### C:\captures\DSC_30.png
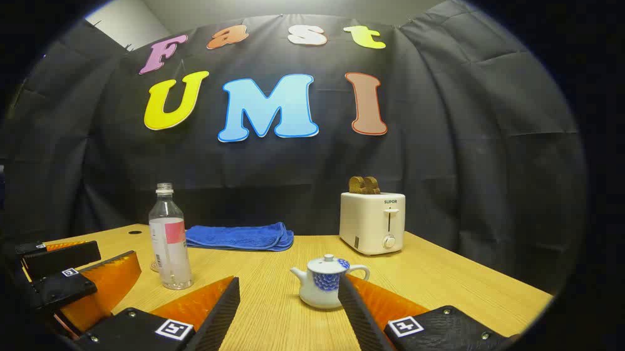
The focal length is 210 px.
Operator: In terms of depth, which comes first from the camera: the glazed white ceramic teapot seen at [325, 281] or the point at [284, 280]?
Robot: The glazed white ceramic teapot seen at [325, 281]
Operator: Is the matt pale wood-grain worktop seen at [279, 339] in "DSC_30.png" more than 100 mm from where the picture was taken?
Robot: Yes
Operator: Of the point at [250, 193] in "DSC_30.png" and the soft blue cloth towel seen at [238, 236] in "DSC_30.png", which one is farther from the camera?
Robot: The point at [250, 193] in "DSC_30.png"
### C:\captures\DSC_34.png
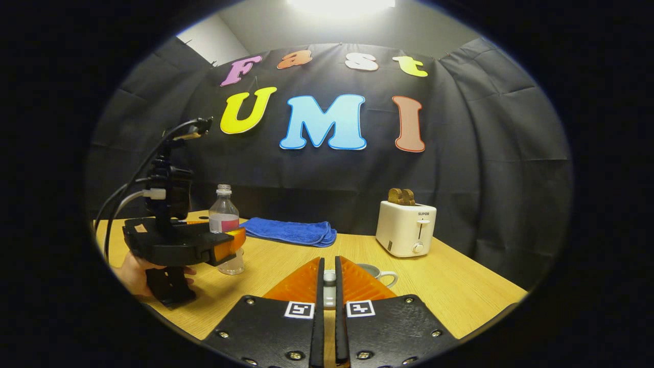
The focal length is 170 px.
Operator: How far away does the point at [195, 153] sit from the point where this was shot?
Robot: About 640 mm
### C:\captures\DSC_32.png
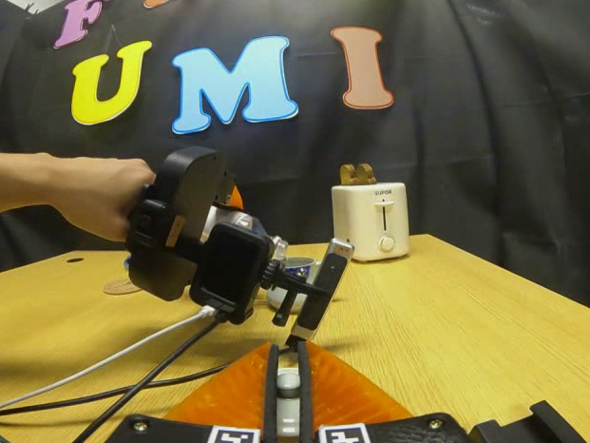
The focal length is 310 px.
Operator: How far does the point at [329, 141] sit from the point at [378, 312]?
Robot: About 562 mm
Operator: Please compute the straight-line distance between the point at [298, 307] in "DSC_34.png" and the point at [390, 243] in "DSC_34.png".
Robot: About 408 mm
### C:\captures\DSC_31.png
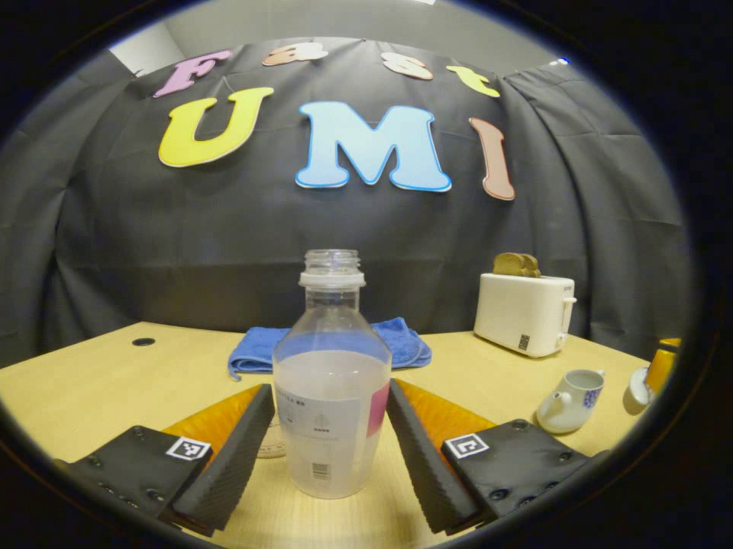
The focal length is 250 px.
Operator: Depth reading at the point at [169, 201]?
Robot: About 442 mm
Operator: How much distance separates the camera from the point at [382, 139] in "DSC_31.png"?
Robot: About 537 mm
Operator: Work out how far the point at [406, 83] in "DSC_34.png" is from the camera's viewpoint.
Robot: About 603 mm
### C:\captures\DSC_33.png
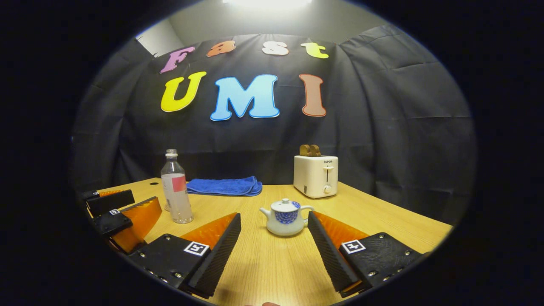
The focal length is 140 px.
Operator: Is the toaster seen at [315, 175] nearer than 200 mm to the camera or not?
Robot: No
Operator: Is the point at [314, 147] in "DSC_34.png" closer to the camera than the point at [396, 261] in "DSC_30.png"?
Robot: No
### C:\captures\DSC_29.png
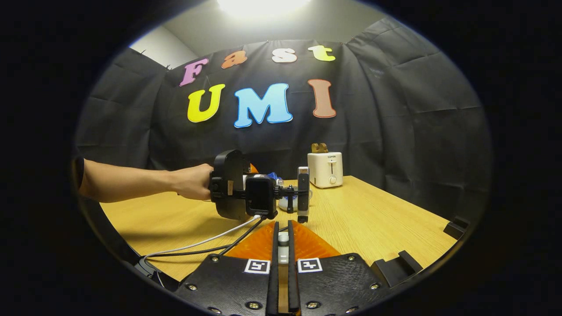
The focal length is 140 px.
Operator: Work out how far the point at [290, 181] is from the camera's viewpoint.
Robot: About 773 mm
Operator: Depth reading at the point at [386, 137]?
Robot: About 606 mm
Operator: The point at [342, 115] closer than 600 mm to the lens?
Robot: No
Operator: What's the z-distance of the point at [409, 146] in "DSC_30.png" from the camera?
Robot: About 714 mm
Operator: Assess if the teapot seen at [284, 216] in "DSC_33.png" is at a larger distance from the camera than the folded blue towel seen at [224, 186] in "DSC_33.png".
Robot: No
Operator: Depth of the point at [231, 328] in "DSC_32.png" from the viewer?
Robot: About 333 mm
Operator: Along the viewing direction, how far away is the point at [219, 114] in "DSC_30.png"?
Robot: About 639 mm
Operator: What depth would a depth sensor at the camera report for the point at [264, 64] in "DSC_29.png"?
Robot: About 773 mm
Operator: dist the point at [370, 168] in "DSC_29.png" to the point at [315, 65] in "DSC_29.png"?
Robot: About 879 mm
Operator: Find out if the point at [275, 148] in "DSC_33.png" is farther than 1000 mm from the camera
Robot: No
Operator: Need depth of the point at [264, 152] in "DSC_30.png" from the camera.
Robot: About 646 mm
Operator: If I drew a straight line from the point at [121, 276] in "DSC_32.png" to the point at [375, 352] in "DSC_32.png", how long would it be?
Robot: About 538 mm
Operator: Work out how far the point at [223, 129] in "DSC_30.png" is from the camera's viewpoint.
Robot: About 634 mm
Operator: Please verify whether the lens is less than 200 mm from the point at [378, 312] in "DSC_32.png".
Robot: No
